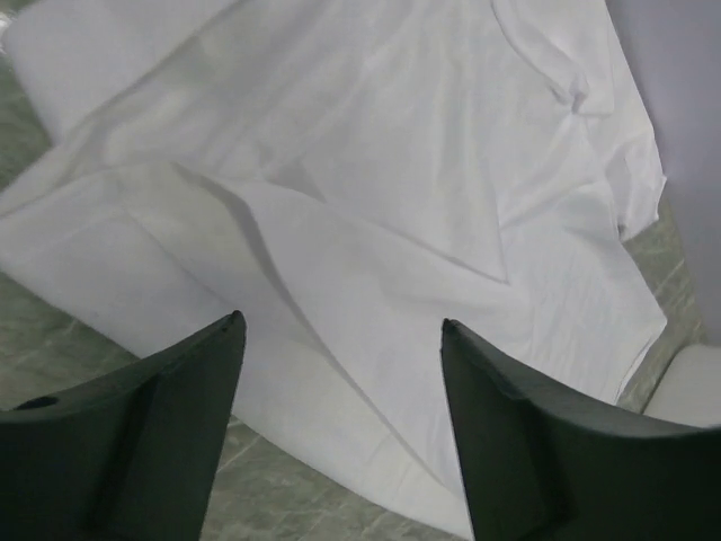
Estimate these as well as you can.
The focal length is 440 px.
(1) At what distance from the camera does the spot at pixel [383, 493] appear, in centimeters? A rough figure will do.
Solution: Somewhere near 38 centimeters.
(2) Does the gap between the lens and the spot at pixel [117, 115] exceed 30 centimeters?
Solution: no
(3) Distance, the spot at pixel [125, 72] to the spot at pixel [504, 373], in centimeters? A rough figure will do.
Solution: I'd say 22 centimeters.
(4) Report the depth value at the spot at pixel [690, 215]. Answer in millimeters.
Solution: Roughly 548 millimeters.
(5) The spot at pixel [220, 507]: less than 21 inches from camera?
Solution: yes
